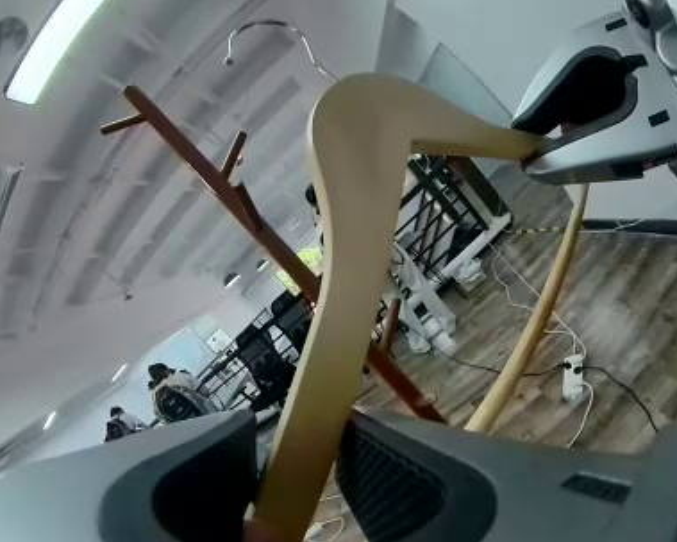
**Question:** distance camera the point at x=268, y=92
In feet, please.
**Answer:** about 11.7 feet

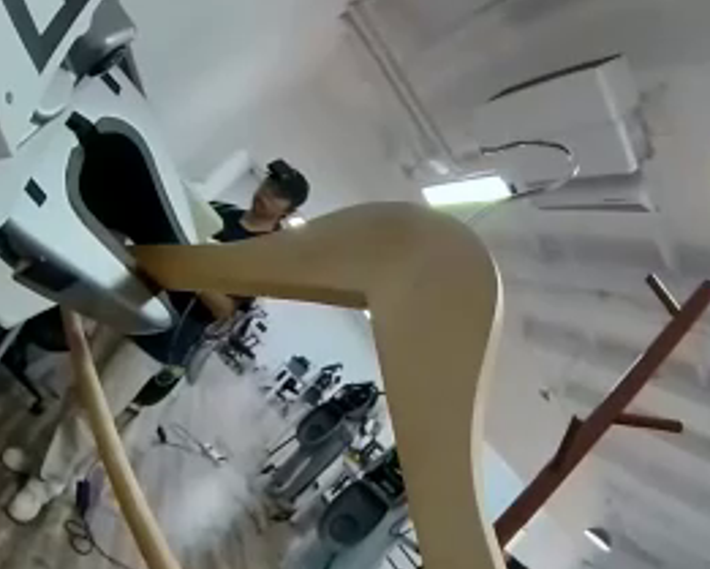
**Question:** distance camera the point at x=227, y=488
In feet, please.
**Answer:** about 9.7 feet

